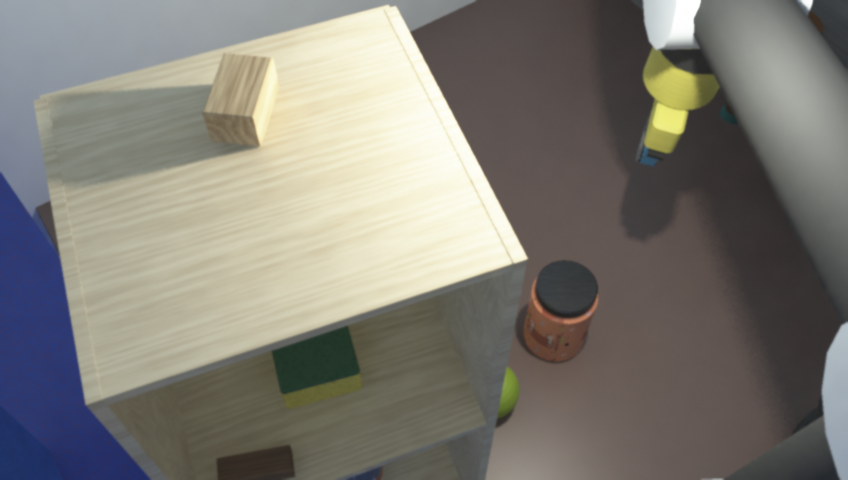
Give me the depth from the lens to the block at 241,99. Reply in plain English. Around 0.532 metres.
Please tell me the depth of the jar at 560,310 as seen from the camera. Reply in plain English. Depth: 0.940 metres.
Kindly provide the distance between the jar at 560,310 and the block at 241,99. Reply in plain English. approx 0.513 metres
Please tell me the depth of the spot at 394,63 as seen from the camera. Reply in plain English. Maybe 0.588 metres.
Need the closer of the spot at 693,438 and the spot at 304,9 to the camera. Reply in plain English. The spot at 693,438 is the nearer one.
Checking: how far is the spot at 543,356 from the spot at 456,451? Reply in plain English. Somewhere around 0.180 metres.
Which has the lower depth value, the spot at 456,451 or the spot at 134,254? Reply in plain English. Going with the spot at 134,254.
